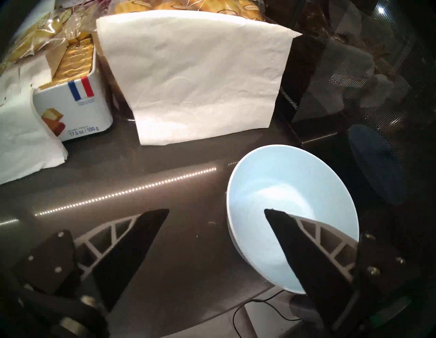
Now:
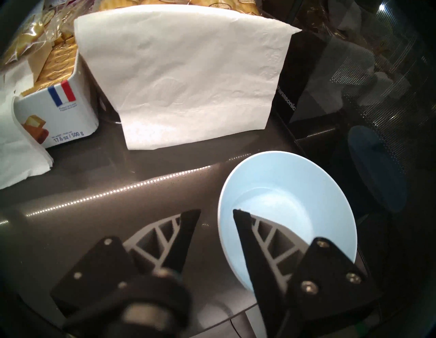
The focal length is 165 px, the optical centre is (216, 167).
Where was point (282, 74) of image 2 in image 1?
[284, 75]
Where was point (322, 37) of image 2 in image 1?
[322, 41]
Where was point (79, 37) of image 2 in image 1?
[102, 36]
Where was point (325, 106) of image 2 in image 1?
[326, 105]
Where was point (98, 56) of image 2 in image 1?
[118, 55]
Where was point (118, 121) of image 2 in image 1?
[131, 118]
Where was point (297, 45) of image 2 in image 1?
[298, 48]
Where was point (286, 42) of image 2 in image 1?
[288, 45]
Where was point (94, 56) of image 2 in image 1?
[115, 55]
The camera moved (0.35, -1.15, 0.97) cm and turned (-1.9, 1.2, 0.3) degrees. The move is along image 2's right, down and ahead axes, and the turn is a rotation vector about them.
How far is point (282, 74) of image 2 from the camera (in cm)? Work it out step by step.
Same point in image 1: (284, 75)
Lens distortion: too large to triangulate
Depth by eye ~ 19.5 cm
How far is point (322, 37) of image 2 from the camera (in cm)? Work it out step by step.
Same point in image 1: (322, 41)
Lens distortion: too large to triangulate
Depth by eye ~ 13.9 cm
